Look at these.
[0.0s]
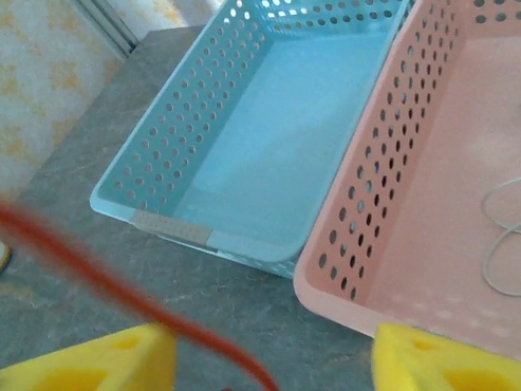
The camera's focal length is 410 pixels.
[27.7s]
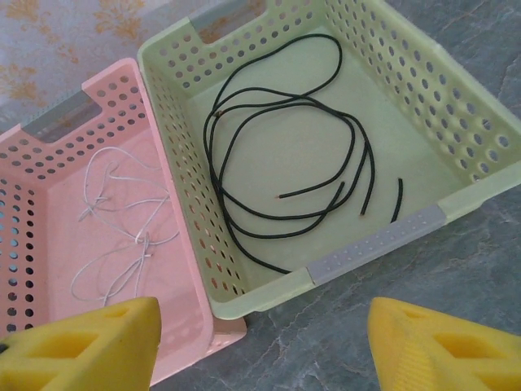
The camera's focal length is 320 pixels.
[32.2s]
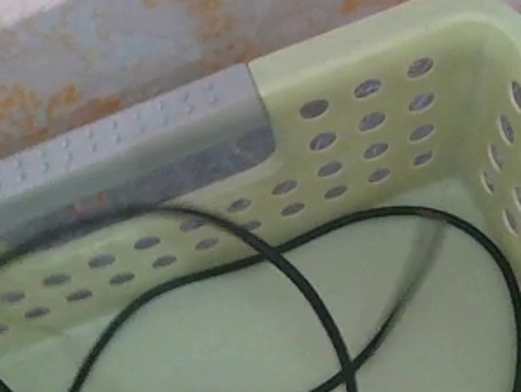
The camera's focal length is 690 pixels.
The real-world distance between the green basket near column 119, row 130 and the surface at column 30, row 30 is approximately 0.05 metres.
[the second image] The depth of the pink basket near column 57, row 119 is 0.34 metres.
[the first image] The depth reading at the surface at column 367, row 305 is 0.27 metres.
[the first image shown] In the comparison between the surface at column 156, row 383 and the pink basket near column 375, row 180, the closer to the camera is the surface at column 156, row 383.
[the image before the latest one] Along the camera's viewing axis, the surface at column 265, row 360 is 0.24 metres out.
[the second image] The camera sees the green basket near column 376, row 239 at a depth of 0.17 metres.
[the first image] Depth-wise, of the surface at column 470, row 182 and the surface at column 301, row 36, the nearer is the surface at column 470, row 182.
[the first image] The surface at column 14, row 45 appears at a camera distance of 0.62 metres.
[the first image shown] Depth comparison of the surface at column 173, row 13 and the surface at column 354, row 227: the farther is the surface at column 173, row 13.
